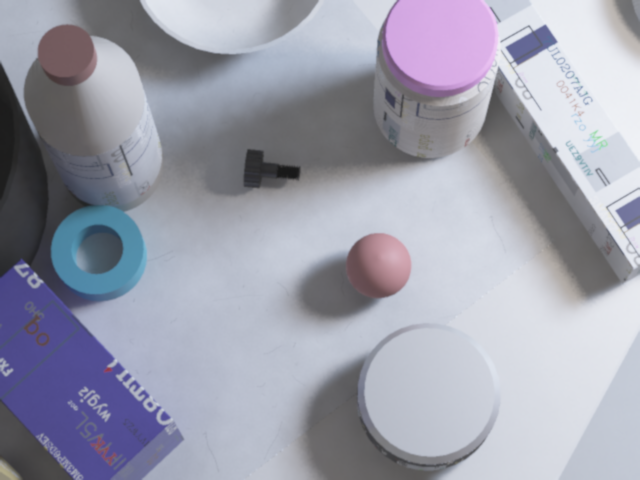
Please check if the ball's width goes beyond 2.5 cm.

yes

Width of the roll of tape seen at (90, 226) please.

The roll of tape seen at (90, 226) measures 5.6 cm across.

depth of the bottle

The distance from the camera to the bottle is 90.6 cm.

